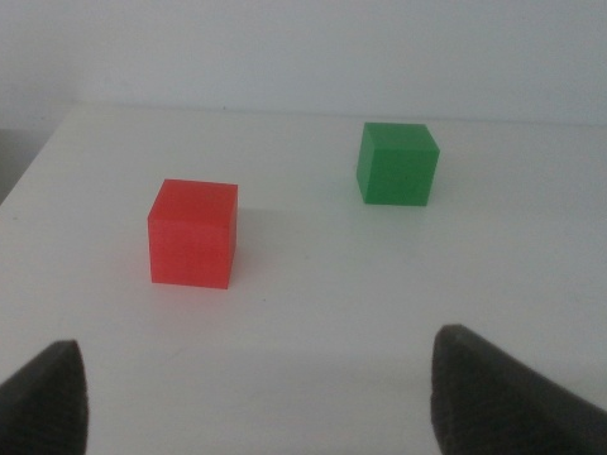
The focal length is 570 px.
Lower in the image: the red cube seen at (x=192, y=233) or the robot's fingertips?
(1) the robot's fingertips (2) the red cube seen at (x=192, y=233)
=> 1
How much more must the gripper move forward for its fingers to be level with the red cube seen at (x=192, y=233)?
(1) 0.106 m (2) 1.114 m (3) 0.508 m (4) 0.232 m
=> 4
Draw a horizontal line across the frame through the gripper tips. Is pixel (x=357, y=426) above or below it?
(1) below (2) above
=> 1
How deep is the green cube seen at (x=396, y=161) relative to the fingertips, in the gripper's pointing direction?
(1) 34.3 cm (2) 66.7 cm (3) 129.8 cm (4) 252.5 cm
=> 1
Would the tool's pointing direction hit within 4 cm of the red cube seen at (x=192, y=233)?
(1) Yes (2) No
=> 2
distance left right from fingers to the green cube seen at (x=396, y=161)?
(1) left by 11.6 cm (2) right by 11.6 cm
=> 2
